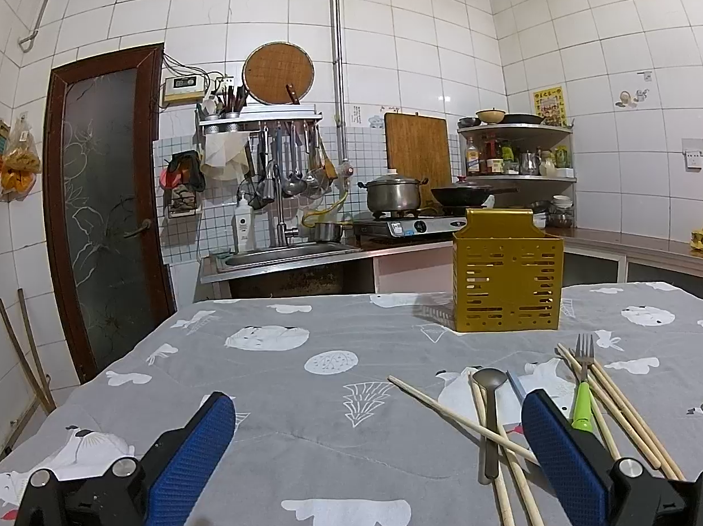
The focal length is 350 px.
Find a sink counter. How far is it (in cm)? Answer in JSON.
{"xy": [286, 260], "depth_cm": 115.4}
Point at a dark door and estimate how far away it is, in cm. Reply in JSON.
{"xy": [105, 209], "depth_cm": 123.3}
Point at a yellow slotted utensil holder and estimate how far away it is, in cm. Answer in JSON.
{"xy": [507, 270], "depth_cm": 43.9}
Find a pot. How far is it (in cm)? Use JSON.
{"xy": [393, 195], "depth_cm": 146.7}
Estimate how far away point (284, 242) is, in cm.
154.7
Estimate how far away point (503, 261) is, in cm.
43.7
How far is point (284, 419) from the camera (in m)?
0.286
